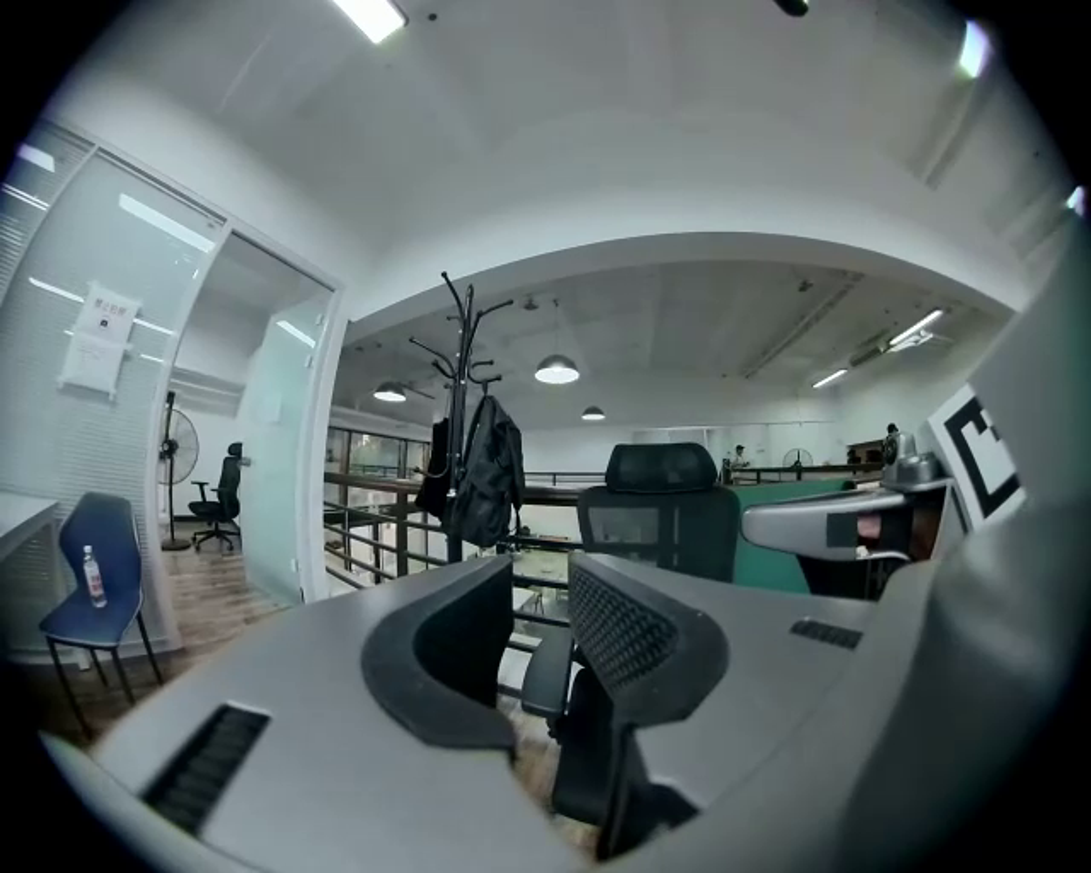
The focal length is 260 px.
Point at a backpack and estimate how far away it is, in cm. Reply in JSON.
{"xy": [479, 514], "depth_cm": 62.7}
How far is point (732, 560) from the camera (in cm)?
62.2
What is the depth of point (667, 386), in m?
5.326
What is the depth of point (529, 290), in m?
2.942
